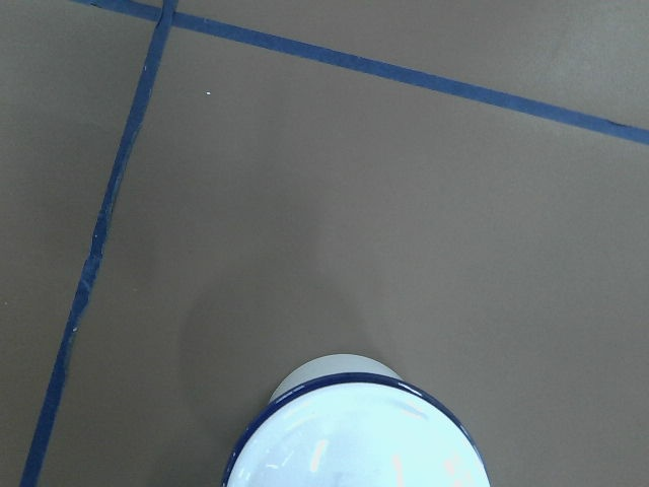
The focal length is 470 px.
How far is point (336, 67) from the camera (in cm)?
30.4
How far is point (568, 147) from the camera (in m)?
0.302
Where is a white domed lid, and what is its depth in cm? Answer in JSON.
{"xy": [368, 433], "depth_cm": 18.1}
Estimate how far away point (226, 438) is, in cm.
28.4
